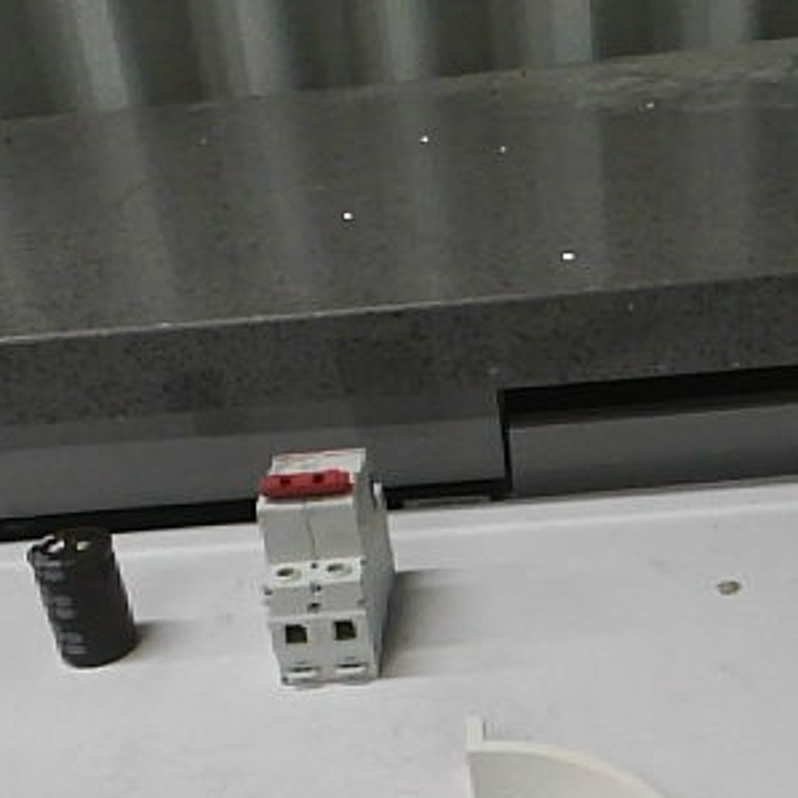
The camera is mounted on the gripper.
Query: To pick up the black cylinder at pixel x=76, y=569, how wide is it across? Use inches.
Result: The black cylinder at pixel x=76, y=569: about 1.1 inches.
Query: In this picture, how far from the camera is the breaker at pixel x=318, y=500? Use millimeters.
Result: 456 millimeters.
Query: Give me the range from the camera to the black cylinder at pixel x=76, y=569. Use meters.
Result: Approximately 0.484 meters.
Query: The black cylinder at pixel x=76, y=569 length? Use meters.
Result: My estimate is 0.051 meters.
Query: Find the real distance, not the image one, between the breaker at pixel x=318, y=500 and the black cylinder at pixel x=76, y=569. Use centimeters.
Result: I get 10.0 centimeters.
